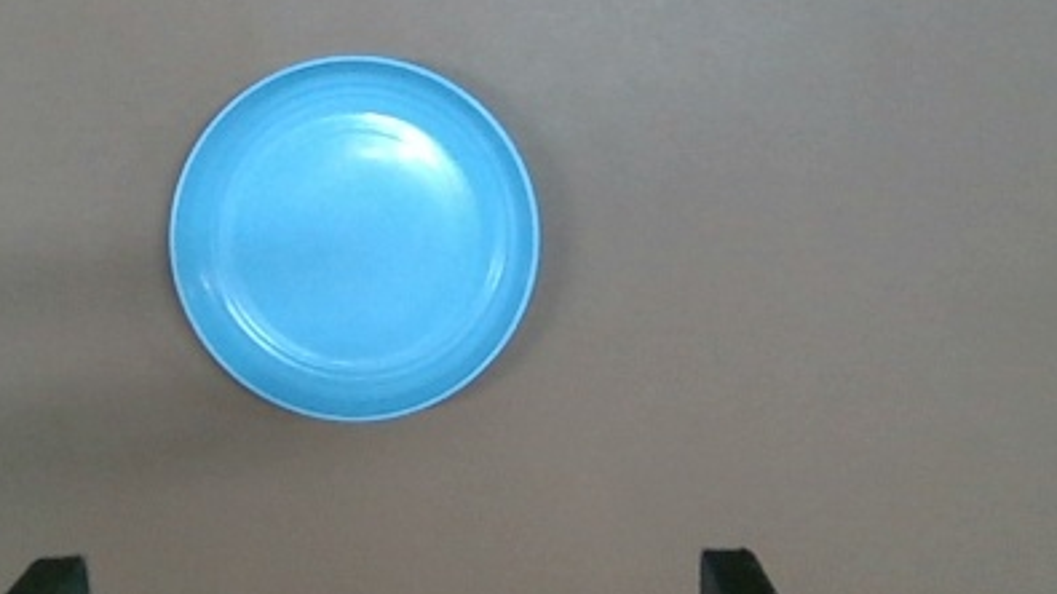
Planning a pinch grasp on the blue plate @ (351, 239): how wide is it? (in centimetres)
About 19.8 centimetres, judging by the image.
